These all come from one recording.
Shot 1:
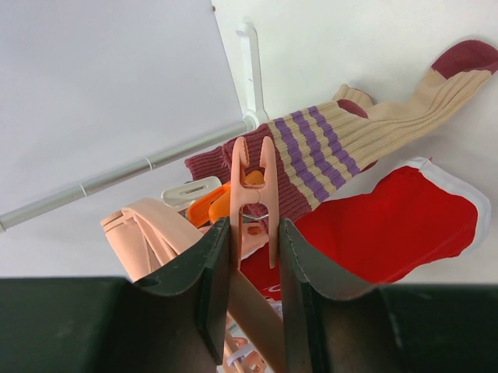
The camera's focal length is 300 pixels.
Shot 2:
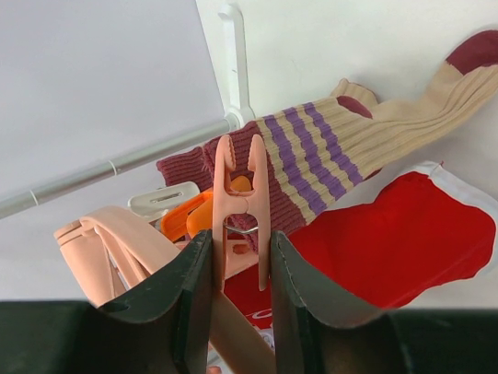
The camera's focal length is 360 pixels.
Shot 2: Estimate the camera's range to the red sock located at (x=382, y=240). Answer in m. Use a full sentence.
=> Along the camera's viewing axis, the red sock located at (x=382, y=240) is 0.268 metres out.
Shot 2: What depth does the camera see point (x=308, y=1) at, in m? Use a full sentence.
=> The camera sees point (x=308, y=1) at a depth of 0.461 metres.
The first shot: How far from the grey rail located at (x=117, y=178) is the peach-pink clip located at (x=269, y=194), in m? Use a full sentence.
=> The real-world distance between the peach-pink clip located at (x=269, y=194) and the grey rail located at (x=117, y=178) is approximately 0.423 metres.
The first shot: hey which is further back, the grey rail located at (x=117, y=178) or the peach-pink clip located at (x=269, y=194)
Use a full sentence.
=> Looking at the grey rail located at (x=117, y=178) and the peach-pink clip located at (x=269, y=194), the one further back is the grey rail.
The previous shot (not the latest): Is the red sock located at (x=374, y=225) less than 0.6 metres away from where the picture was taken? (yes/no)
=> yes
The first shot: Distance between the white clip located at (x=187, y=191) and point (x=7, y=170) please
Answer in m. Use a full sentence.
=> As the crow flies, the white clip located at (x=187, y=191) to point (x=7, y=170) is 0.401 metres.
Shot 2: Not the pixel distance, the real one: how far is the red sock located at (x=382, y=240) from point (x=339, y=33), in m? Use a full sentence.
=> The direct distance between the red sock located at (x=382, y=240) and point (x=339, y=33) works out to 0.286 metres.
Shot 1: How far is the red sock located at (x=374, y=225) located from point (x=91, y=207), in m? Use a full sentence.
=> In the real scene, the red sock located at (x=374, y=225) and point (x=91, y=207) are separated by 0.476 metres, point to point.
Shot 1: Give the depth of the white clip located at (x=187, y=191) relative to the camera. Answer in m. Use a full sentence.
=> The white clip located at (x=187, y=191) is at a depth of 0.244 metres.
